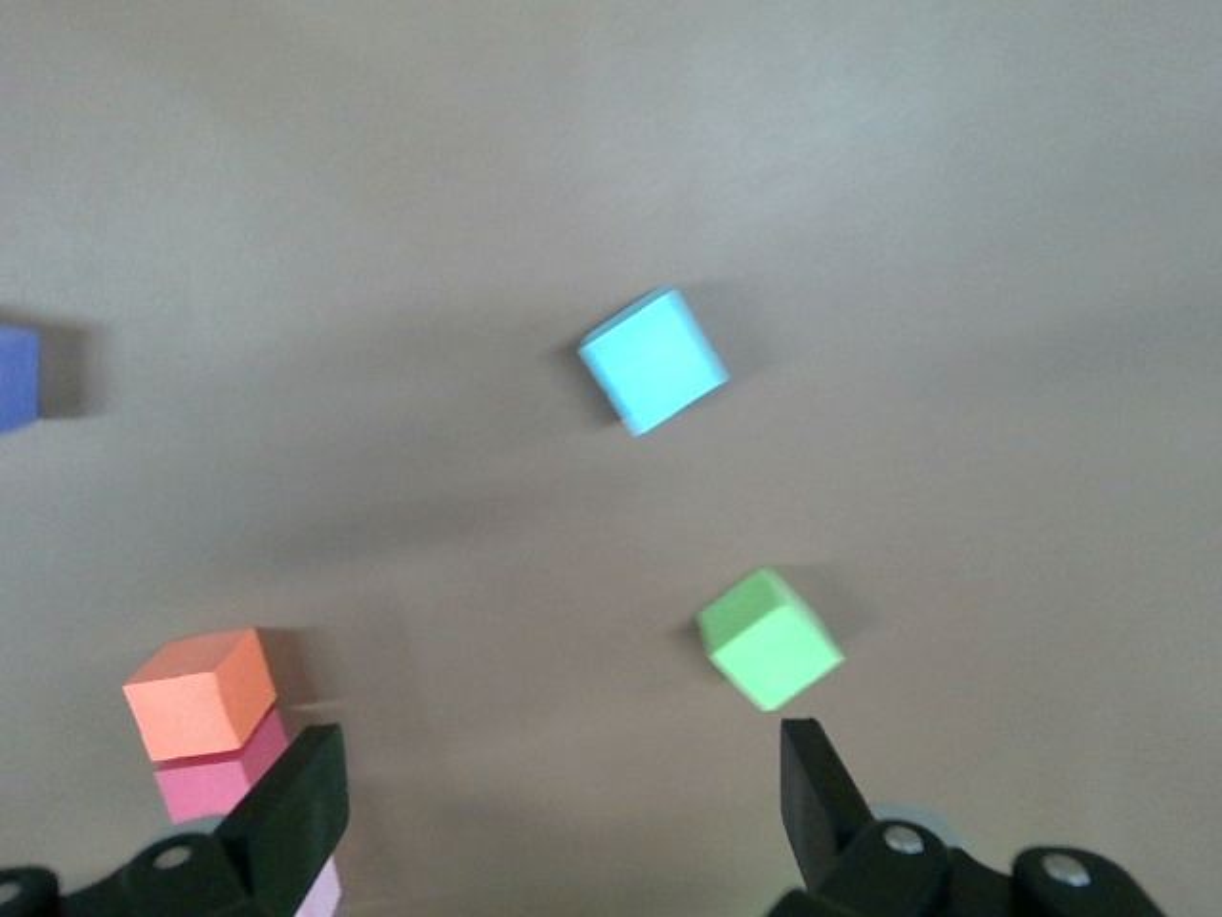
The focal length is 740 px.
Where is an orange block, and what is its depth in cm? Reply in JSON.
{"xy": [201, 696], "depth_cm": 47.5}
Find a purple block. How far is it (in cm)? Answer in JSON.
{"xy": [20, 342], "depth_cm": 44.6}
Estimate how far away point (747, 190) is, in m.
0.450
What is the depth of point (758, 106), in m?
0.436
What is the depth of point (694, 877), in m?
0.605
